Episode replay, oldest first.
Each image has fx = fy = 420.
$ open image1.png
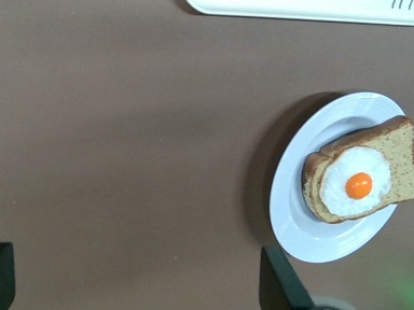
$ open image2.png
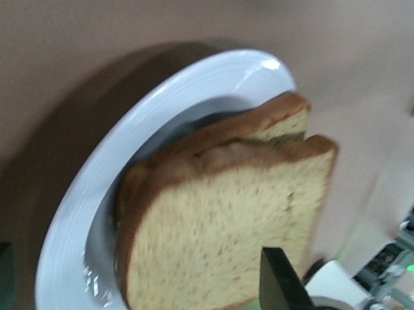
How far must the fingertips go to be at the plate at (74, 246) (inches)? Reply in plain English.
From the end effector fingertips to the plate at (74, 246) it is 2.3 in.
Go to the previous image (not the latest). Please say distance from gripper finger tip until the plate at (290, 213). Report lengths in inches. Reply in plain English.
From the fingertips, the distance to the plate at (290, 213) comes to 14.5 in.
